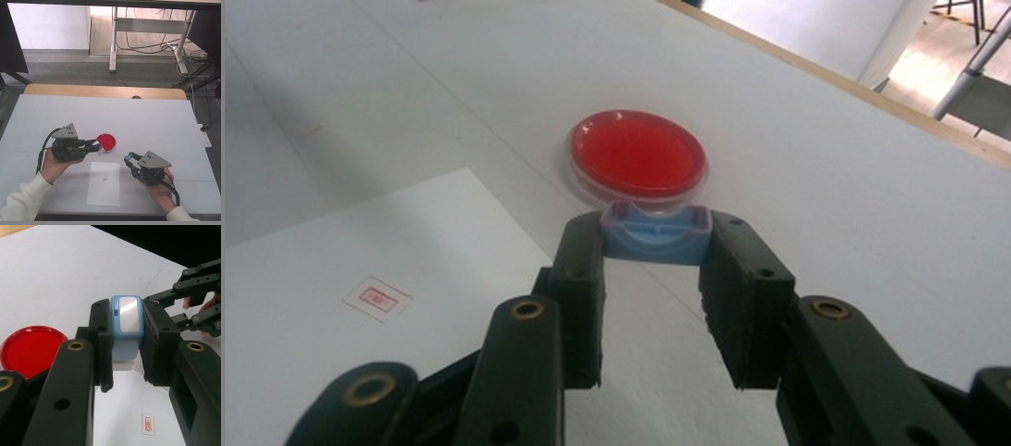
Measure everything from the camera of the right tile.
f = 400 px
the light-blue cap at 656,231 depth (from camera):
8.3 cm
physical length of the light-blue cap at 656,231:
2.2 cm
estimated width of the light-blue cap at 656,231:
1.0 cm
